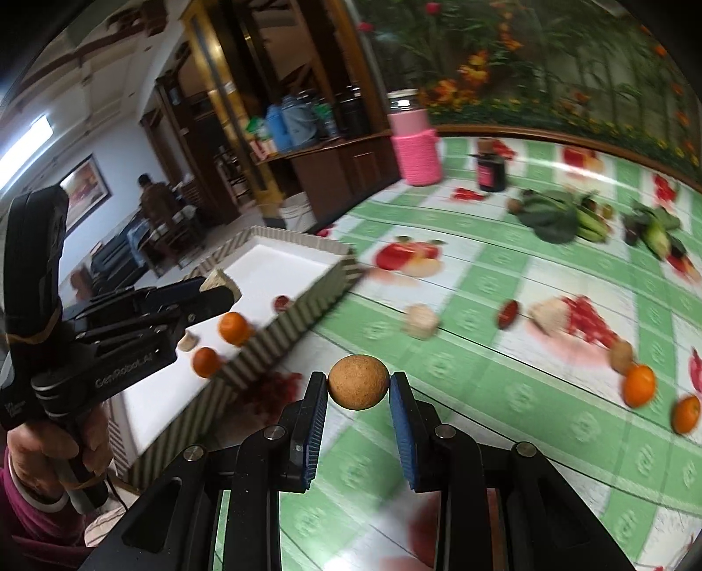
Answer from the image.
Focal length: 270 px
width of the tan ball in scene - 2.6 cm
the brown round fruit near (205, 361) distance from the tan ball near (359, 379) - 19.0 cm
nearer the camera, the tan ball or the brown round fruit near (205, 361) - the tan ball
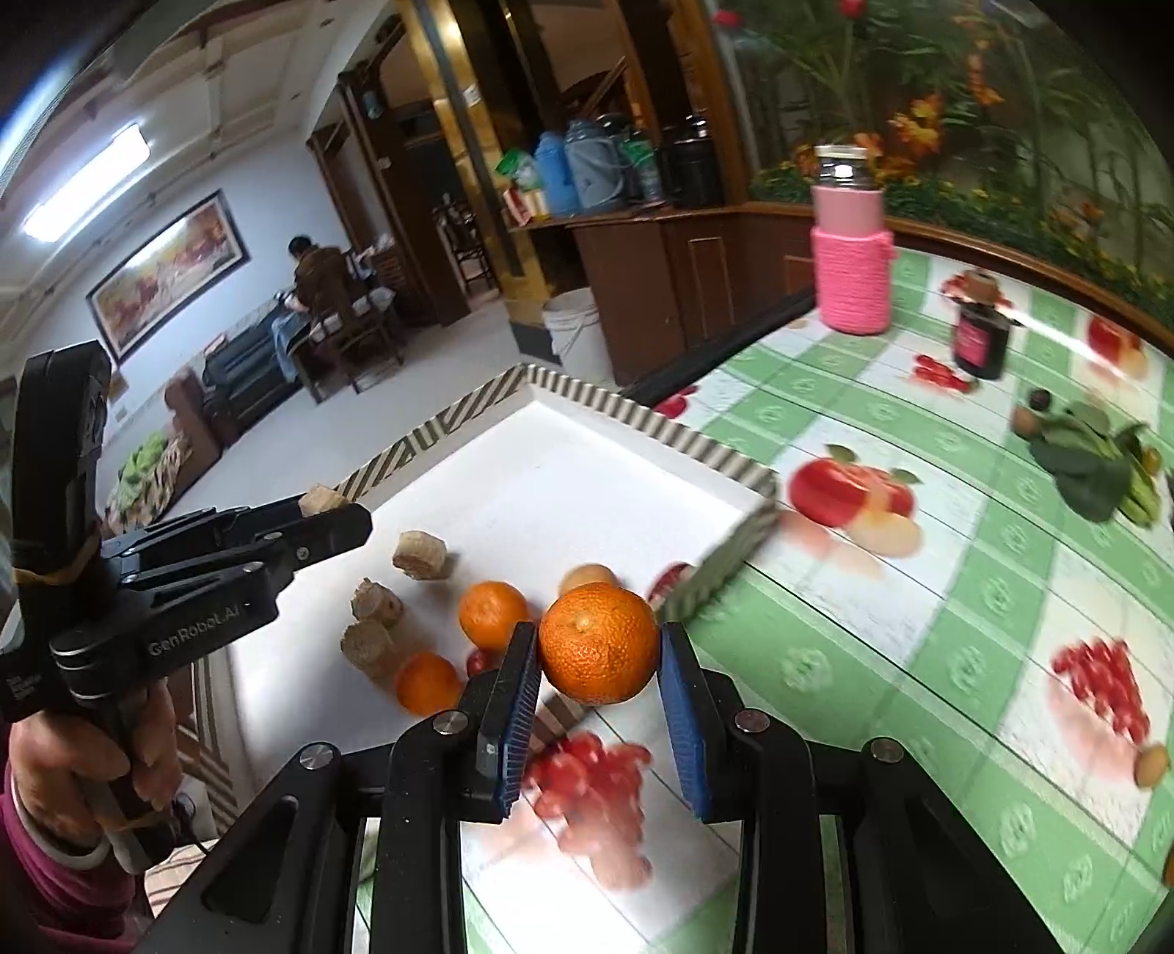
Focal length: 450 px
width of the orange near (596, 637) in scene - 3.0 cm
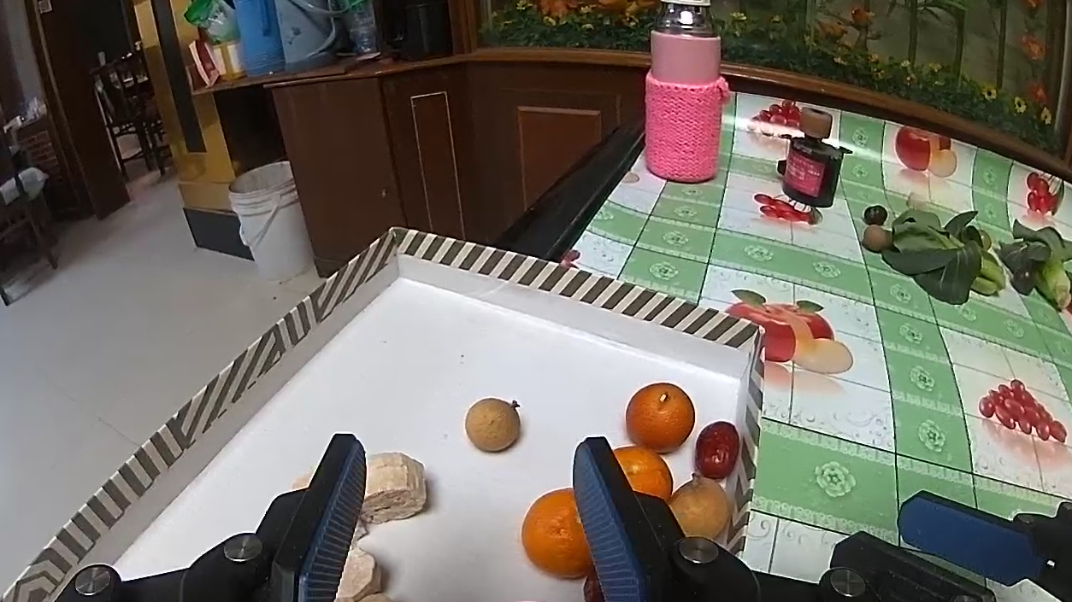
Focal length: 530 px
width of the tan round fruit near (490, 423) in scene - 2.4 cm
